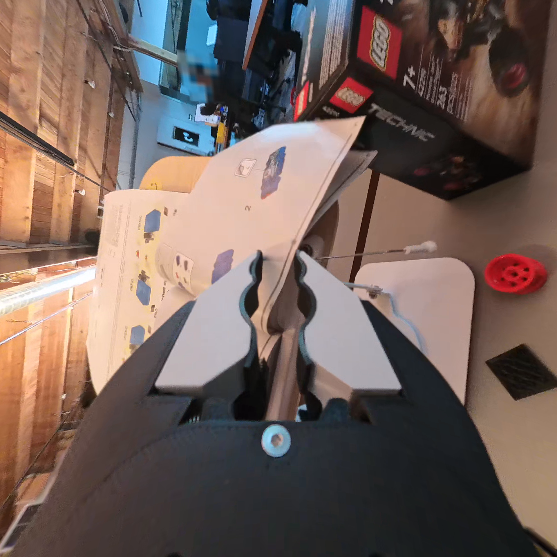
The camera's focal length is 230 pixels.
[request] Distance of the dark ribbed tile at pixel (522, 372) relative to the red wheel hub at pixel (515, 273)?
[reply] 7.9 centimeters
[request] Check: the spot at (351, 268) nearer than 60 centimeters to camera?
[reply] yep
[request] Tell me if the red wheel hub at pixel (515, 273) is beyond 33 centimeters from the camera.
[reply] nope
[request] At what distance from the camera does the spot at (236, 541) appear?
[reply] 3.7 centimeters
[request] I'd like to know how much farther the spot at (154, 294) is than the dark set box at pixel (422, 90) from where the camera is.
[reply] 11.0 centimeters
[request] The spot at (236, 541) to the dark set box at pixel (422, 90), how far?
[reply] 22.0 centimeters
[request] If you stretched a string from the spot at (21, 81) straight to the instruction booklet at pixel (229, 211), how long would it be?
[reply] 510.3 centimeters
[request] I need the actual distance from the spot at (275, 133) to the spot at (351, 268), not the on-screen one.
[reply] 26.8 centimeters
